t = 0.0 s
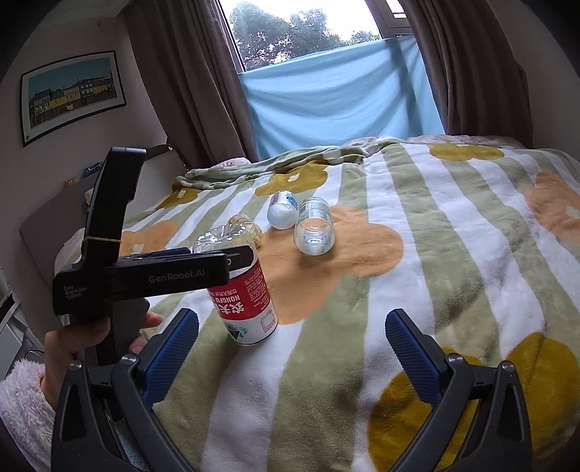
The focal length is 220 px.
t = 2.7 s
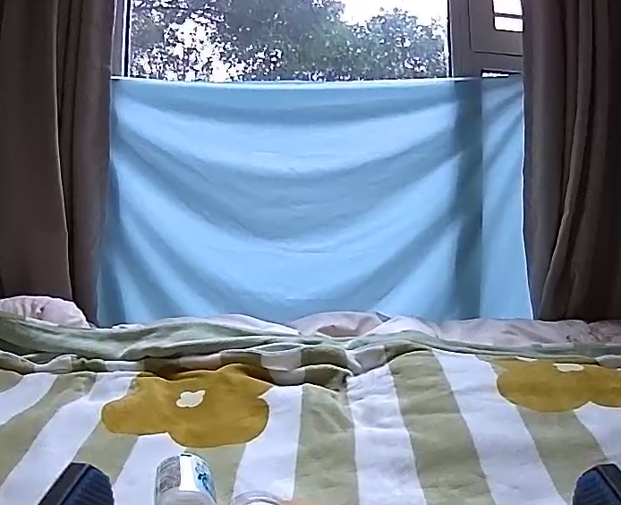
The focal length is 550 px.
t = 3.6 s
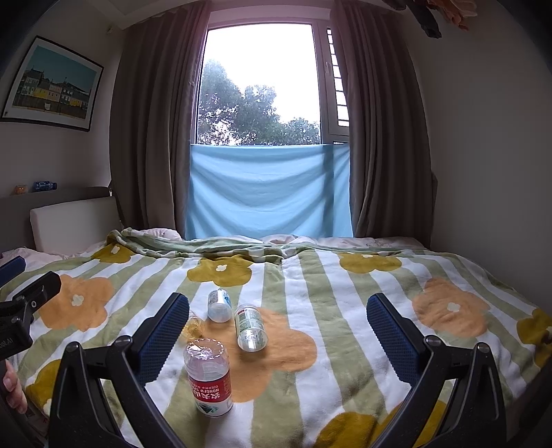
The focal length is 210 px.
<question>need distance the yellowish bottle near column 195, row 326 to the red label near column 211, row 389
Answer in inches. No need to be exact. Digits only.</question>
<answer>9</answer>
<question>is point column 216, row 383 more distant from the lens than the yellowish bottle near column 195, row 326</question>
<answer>no</answer>
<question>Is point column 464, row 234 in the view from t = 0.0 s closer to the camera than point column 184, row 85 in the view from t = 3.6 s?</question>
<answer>yes</answer>
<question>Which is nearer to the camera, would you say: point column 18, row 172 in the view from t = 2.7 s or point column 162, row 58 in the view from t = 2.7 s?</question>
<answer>point column 18, row 172 in the view from t = 2.7 s</answer>
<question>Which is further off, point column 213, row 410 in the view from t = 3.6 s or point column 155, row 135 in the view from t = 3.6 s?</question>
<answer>point column 155, row 135 in the view from t = 3.6 s</answer>
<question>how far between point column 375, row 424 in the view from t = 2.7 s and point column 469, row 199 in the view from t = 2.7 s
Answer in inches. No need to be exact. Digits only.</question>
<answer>32</answer>
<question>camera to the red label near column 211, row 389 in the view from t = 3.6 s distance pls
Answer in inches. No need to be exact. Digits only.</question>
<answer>9</answer>
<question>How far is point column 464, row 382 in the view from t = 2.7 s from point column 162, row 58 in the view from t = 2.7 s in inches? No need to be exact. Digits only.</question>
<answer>43</answer>
